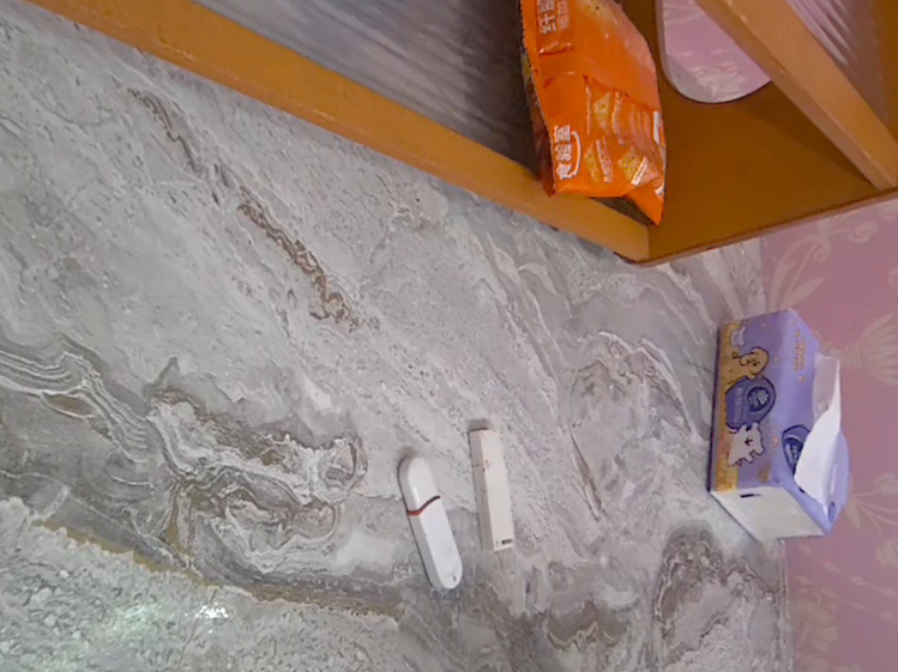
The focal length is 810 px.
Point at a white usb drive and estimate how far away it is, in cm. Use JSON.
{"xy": [431, 525], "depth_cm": 35.9}
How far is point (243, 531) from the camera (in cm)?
29.7
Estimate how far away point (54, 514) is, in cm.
24.8
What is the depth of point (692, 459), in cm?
58.0
